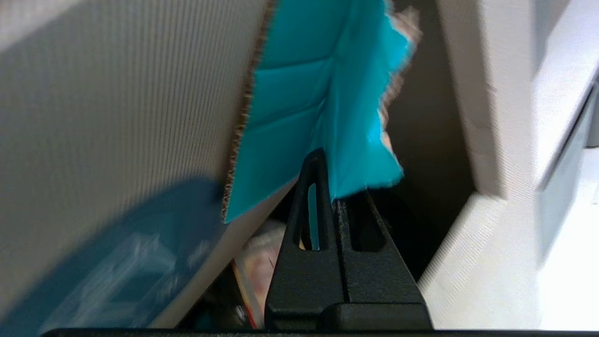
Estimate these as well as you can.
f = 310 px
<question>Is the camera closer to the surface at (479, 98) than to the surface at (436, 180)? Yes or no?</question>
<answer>Yes.</answer>
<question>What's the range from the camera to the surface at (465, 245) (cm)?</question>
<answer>About 18.0 centimeters.</answer>
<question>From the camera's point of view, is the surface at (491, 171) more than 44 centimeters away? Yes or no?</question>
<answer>No.</answer>
